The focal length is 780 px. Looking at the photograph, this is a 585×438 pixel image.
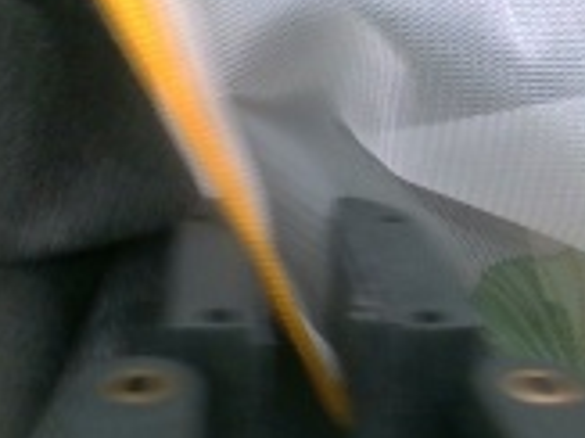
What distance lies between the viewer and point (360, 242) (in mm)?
90

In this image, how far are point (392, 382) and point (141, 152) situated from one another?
50mm

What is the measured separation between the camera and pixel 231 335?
7.4 centimetres

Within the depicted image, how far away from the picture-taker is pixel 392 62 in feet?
0.409

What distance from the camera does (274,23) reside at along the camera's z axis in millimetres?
114

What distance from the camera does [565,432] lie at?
6.5 cm

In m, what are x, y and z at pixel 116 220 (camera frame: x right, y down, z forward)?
(-0.025, 0.000, 0.107)

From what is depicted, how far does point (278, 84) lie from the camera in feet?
0.386

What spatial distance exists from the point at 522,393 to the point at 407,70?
2.71 inches

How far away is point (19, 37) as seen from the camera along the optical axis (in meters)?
0.099

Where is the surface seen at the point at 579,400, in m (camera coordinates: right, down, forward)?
(0.024, 0.015, 0.069)

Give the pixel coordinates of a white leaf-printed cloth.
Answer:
[572,55]

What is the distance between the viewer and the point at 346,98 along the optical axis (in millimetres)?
124
